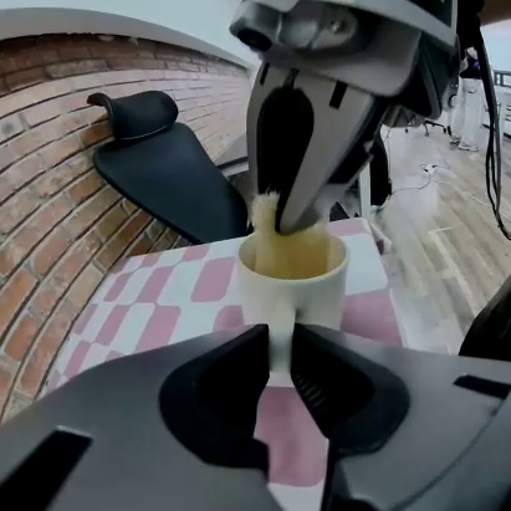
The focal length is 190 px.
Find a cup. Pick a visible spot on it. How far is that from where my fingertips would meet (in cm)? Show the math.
Where the fingertips would meet: pixel (291, 321), depth ≈ 11.0 cm
Cup: pixel (277, 303), depth ≈ 11.4 cm
Ahead = object depth - fingertip depth = 11.4 - 11.0 = 0.4 cm
Right of the fingertips ≈ -0.9 cm
Down from the fingertips ≈ -1.0 cm
Distance = √(ahead² + right² + down²) = √(0.4² + (-0.9)² + (-1.0)²) = 1.4 cm
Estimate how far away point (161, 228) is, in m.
0.612
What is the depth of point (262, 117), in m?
0.113
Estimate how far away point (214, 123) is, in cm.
107.3
